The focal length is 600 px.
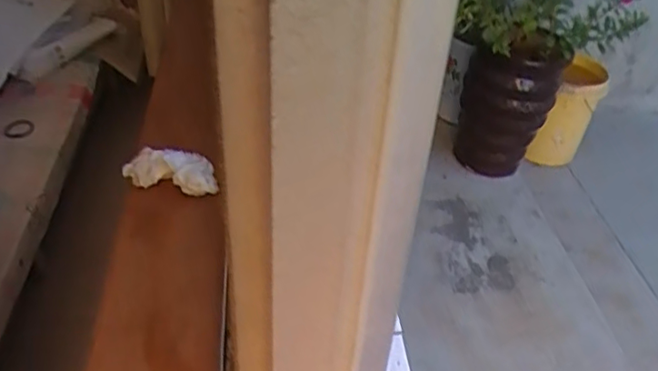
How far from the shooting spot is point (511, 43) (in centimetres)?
180.5

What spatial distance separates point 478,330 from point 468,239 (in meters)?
0.35

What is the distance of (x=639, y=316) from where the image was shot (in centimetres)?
193.1

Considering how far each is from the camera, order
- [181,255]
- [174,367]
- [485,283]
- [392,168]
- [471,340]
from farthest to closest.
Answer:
[485,283]
[471,340]
[181,255]
[174,367]
[392,168]

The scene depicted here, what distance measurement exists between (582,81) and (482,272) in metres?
0.94

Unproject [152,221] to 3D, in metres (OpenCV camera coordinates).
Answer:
(-0.187, 0.038, 0.632)

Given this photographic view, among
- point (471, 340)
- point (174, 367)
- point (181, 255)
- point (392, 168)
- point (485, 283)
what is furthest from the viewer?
point (485, 283)

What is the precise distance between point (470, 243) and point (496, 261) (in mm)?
104

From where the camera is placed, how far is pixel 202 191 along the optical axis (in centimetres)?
68.1

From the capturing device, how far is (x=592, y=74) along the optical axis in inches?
87.81

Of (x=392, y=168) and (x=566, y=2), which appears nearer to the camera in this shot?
(x=392, y=168)

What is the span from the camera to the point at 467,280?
173.8 centimetres

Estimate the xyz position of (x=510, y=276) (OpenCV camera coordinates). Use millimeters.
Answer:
(539, 271, 1775)

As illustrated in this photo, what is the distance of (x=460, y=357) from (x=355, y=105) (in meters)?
1.50

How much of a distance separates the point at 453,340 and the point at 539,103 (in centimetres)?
87.6

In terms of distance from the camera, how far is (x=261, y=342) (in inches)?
5.48

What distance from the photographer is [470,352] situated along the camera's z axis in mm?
1525

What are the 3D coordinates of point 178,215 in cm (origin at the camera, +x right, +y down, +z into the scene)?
(-15.7, 3.1, 62.5)

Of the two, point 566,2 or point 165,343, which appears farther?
point 566,2

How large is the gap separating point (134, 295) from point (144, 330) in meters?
0.04

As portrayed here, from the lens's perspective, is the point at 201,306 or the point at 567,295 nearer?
the point at 201,306

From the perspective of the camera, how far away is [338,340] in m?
0.12

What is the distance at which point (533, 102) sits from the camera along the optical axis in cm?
196.9
